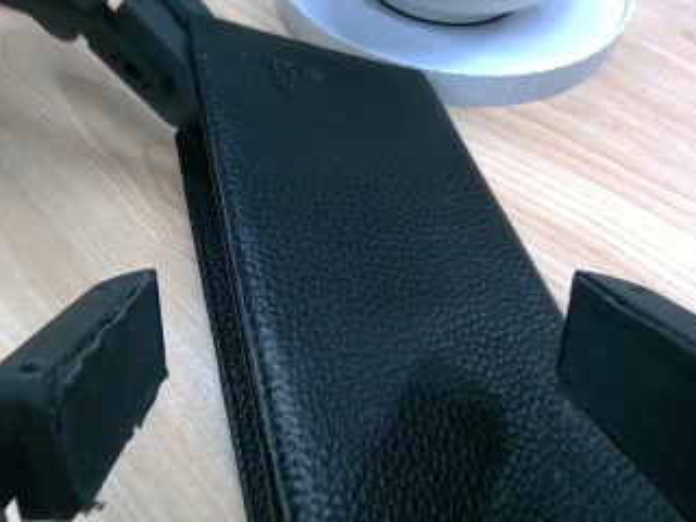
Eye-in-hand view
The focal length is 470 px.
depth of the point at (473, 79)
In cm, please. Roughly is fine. about 19 centimeters
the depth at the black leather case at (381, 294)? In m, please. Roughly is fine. about 0.10 meters
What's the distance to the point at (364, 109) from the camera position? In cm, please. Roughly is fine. about 15 centimeters
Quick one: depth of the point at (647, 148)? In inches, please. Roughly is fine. about 8 inches
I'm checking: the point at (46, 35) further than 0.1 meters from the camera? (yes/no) yes
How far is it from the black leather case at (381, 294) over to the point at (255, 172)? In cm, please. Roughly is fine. about 4 centimeters
